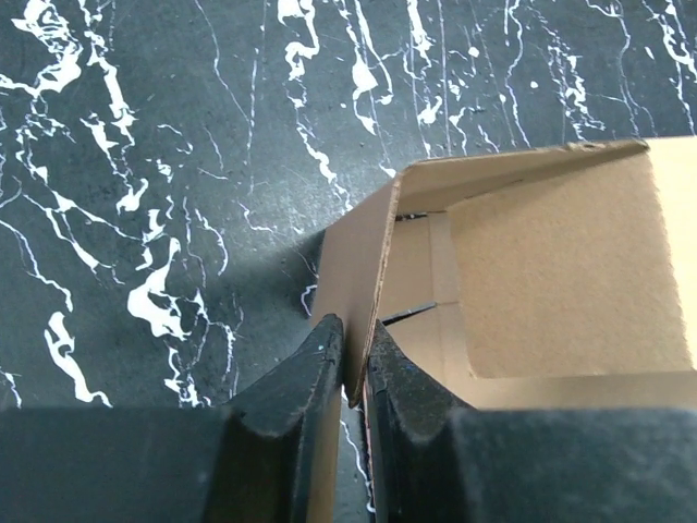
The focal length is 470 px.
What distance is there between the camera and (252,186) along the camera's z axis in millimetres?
283

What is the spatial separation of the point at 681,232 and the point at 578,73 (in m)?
0.258

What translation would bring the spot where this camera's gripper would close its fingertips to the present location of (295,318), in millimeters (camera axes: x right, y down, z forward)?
(-33, 16, 139)

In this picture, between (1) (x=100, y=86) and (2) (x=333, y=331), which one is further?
(1) (x=100, y=86)

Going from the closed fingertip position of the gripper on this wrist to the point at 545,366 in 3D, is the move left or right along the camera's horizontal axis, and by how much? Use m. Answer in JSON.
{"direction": "right", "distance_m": 0.056}

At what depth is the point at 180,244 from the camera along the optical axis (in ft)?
0.903

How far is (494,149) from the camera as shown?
0.316 meters

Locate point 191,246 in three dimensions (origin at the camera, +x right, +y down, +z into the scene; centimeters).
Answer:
(-9.1, -0.9, 27.6)

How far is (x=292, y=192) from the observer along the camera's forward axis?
28.8cm

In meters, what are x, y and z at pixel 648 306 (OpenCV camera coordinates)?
(0.079, 0.012, 0.120)

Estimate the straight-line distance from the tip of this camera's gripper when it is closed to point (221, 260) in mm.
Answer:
152

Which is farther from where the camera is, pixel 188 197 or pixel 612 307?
pixel 188 197

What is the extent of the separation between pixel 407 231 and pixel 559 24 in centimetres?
18.8

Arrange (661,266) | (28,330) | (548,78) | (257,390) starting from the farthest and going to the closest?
(548,78) > (28,330) > (661,266) > (257,390)

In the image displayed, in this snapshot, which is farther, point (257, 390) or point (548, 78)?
point (548, 78)

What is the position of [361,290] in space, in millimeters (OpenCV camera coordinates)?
(4, 8, 139)

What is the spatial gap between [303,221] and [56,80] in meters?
0.157

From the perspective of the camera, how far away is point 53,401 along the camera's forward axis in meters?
0.261

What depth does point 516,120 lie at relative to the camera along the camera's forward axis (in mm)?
320

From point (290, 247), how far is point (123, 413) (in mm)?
255

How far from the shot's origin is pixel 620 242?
12.6 centimetres

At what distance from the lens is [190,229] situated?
10.88 inches

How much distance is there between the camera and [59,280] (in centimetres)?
26.2

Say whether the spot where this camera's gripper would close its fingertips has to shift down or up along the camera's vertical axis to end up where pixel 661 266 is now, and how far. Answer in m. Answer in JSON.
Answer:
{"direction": "up", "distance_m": 0.018}

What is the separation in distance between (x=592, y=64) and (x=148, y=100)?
300 mm

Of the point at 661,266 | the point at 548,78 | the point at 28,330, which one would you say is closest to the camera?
the point at 661,266

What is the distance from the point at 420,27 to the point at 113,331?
26.6cm
